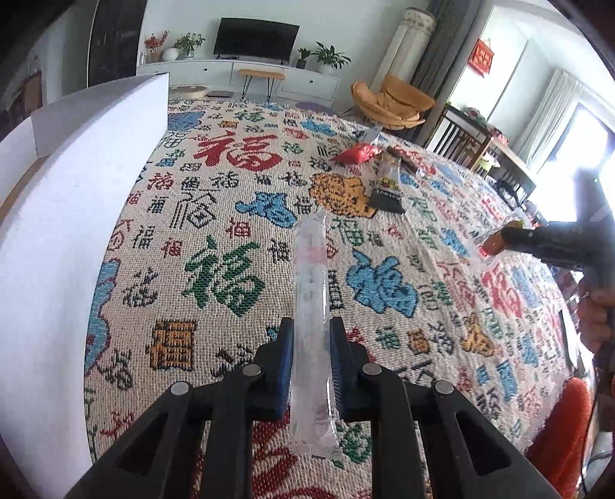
the spot at x=383, y=103 distance from viewpoint: 1.78m.
the spot at x=281, y=441 ↔ the spot at x=323, y=86 distance: 2.84m.
the spot at x=281, y=441 camera distance: 0.11m.
the spot at x=333, y=178 camera distance: 0.30m.
the spot at x=323, y=86 depth value: 2.06m.
farthest of the spot at x=426, y=129 and the spot at x=467, y=116: The spot at x=426, y=129.
depth reading for the spot at x=299, y=80: 1.97m.
